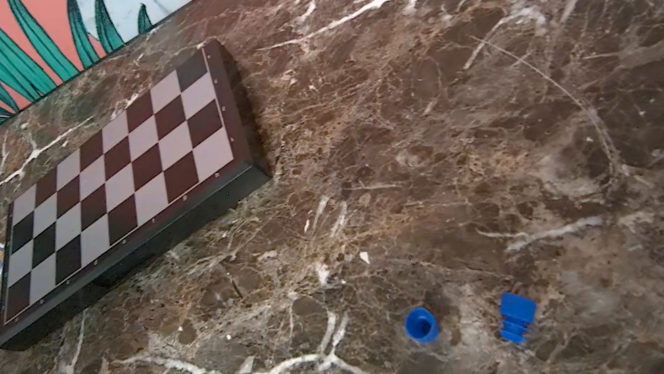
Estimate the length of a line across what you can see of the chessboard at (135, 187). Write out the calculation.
Real span ≈ 28.0 cm
Edge pixels: (3, 289), (246, 103)
Apparent span = √((246 - 3)² + (289 - 103)²) = 306 px
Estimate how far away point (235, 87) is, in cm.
37.5
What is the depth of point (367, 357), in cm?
25.8
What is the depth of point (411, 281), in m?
0.262
